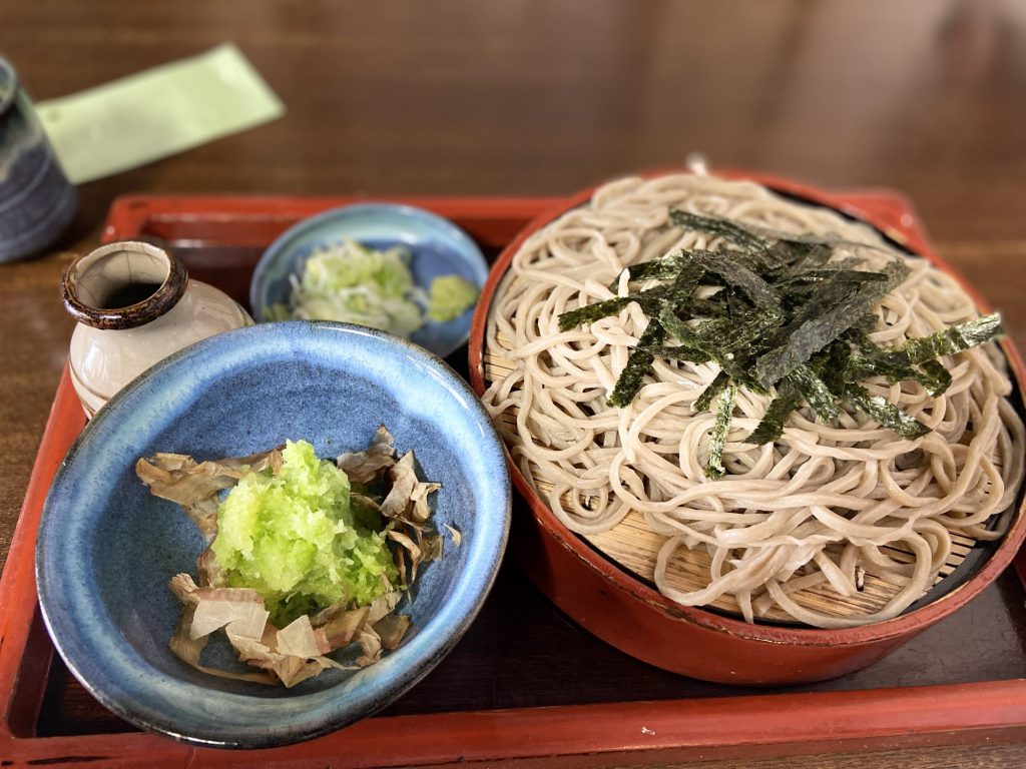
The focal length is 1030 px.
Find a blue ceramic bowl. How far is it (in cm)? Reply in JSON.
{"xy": [159, 540], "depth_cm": 34.4}
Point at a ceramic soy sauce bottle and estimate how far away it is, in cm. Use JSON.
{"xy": [134, 314], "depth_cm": 33.6}
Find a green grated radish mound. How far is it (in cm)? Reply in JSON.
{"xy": [301, 540], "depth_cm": 33.1}
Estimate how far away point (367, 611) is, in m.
0.335
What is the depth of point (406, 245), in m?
0.504
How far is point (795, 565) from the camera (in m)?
0.335
